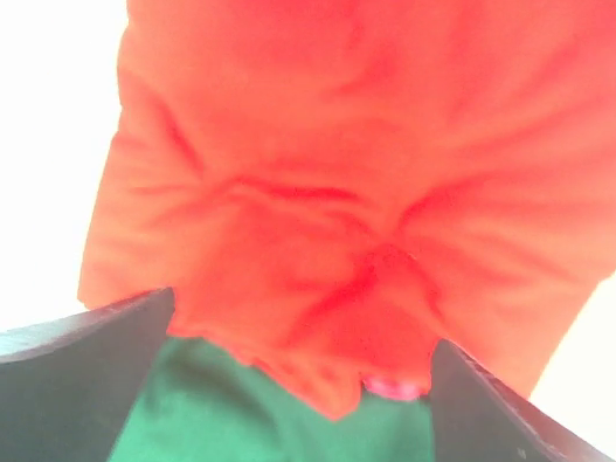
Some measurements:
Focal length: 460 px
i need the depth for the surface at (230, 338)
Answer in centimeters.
It's 25.6 centimeters away.
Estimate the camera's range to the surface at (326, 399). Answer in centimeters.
Around 26.6 centimeters.
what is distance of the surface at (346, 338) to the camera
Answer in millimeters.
Looks like 248 millimeters.
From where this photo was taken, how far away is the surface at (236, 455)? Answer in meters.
Depth: 0.273 meters.
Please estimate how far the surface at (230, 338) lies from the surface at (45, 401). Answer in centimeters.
Straight line: 17.1 centimeters.
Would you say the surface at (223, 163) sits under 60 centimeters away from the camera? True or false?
True.
